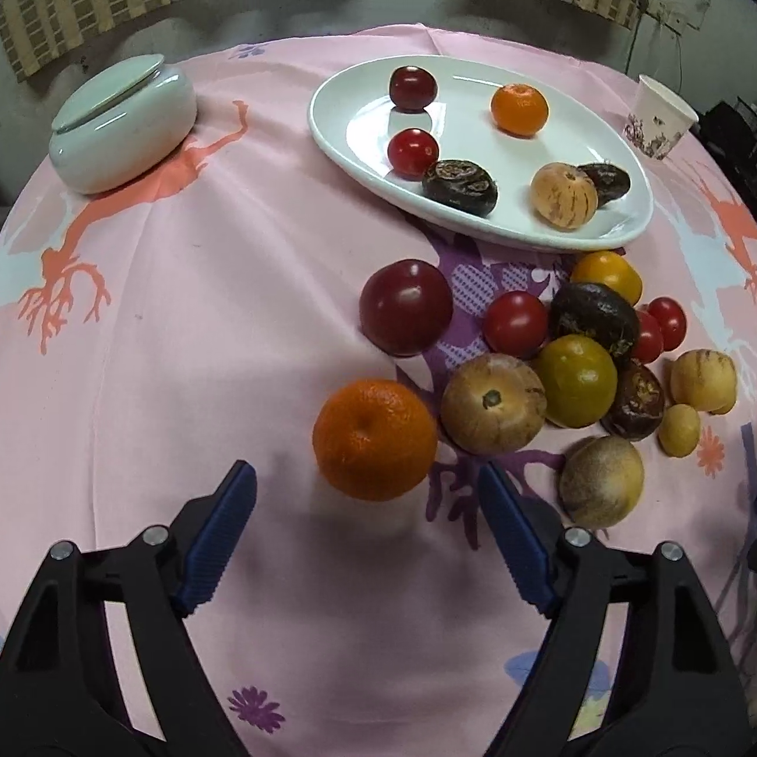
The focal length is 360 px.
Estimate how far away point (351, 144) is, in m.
0.206
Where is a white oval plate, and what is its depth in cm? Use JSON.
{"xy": [354, 119], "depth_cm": 21.7}
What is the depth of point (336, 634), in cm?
11.8
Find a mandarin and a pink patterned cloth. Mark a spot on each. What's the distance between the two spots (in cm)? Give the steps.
Mandarin: at (373, 437), depth ≈ 11.7 cm
Pink patterned cloth: at (354, 629), depth ≈ 11.9 cm
Offset across the image ≈ 8.4 cm
Depth offset = 11.9 − 11.7 = 0.2 cm
Total distance = √(offset across the image² + depth offset²) = √(8.4² + 0.2²) = 8.4 cm
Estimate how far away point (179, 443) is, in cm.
14.4
